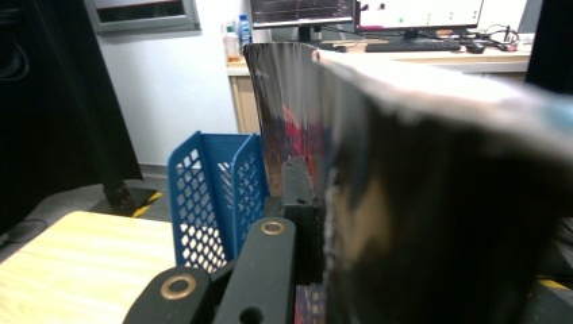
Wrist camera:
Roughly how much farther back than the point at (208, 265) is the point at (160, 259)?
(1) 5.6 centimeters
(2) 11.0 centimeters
2

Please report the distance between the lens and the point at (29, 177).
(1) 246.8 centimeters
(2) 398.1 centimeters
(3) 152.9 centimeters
3

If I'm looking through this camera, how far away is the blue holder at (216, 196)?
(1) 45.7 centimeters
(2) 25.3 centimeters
1

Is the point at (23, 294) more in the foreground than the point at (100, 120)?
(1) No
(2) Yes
2

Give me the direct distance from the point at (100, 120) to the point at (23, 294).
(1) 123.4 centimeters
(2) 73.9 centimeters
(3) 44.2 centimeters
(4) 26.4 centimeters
1

